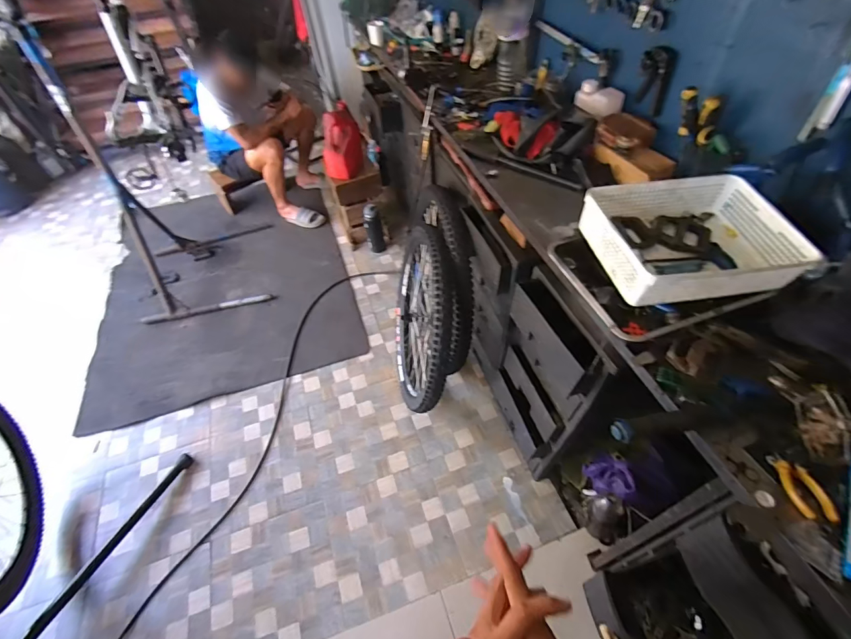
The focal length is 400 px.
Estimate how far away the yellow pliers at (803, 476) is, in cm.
60.1
